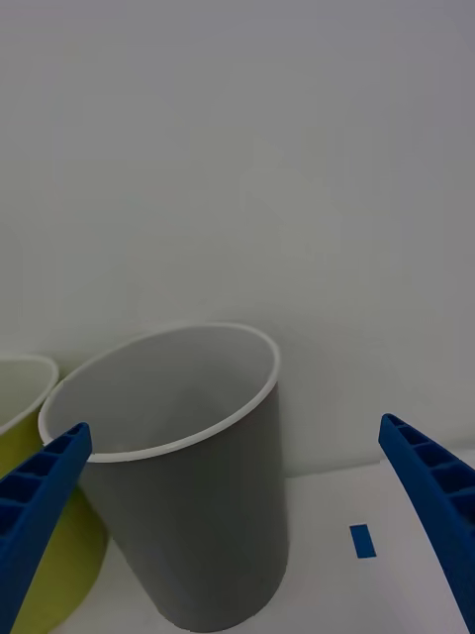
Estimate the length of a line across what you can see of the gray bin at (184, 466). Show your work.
Actual size ≈ 28.1 cm
Edge pixels: (127, 344), (283, 575)
Size in pixels = √((283 - 127)² + (575 - 344)²) = 279 px
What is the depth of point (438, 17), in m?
0.327
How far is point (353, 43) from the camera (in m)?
0.335
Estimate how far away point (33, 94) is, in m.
0.356
